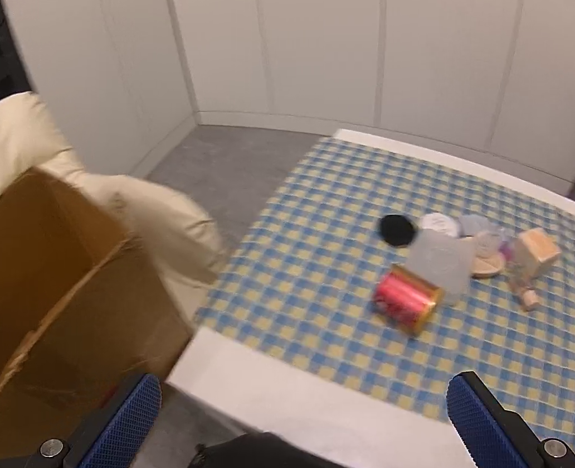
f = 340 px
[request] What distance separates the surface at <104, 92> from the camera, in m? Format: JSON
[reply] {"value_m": 1.075}
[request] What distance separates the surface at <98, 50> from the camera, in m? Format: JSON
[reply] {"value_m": 0.979}
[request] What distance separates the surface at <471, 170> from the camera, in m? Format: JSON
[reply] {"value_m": 0.544}
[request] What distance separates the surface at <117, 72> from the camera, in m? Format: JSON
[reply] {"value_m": 1.097}
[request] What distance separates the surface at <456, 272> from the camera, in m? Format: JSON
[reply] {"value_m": 0.362}
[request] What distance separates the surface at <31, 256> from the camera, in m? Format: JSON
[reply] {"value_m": 0.397}
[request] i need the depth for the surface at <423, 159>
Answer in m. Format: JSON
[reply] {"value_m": 0.569}
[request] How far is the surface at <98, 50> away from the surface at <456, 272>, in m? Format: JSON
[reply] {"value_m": 1.300}
